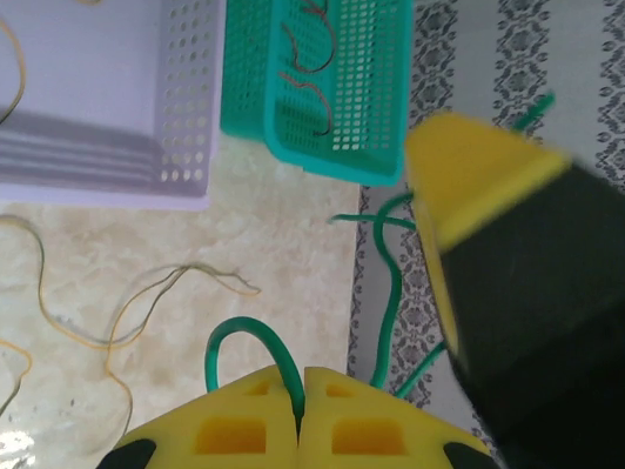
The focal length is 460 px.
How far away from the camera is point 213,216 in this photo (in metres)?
0.485

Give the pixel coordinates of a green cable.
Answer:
(242, 322)

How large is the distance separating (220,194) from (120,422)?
23.9 cm

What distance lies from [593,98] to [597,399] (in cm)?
62.7

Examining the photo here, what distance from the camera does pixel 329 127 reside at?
58.5 cm

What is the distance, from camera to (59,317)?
363mm

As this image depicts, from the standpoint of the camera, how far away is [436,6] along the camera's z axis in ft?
2.454

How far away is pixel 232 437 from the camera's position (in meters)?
0.074

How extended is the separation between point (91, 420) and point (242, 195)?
0.870 feet

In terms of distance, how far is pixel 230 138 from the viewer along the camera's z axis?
49.9 cm

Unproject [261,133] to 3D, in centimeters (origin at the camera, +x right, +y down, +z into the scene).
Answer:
(-4.6, -9.1, 41.2)

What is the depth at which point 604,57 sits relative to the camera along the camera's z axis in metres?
0.605

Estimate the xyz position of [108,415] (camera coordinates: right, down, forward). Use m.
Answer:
(-0.180, 0.160, 0.403)

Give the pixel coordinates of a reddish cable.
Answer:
(333, 48)

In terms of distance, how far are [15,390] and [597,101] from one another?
71.5 centimetres

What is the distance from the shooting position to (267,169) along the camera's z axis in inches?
21.59

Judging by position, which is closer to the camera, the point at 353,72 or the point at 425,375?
the point at 353,72

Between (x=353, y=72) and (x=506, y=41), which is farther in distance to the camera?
(x=506, y=41)

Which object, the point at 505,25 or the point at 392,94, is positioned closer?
the point at 392,94
